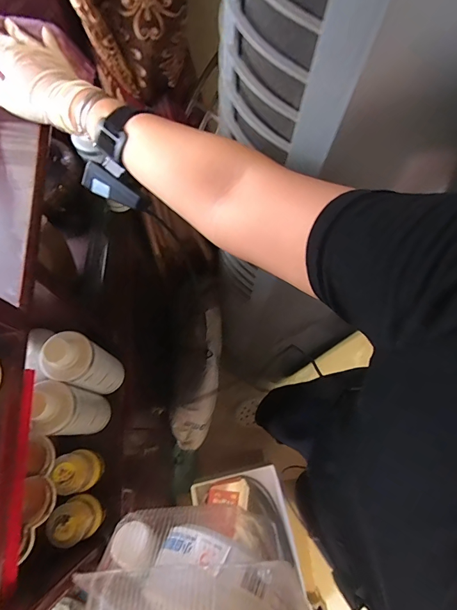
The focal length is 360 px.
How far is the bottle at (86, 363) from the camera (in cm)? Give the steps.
Endpoints: (40, 349), (124, 374)
Actual size ≈ 12.2 cm
Apparent size = √((124 - 40)² + (374 - 349)²) = 88 px
Depth = focal length · actual size / apparent size = 360 · 12.2 / 88 = 49.9 cm
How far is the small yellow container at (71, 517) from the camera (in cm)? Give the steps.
Endpoints: (46, 536), (101, 506)
Actual size ≈ 8.5 cm
Apparent size = √((101 - 46)² + (536 - 506)²) = 63 px
Depth = focal length · actual size / apparent size = 360 · 8.5 / 63 = 48.6 cm
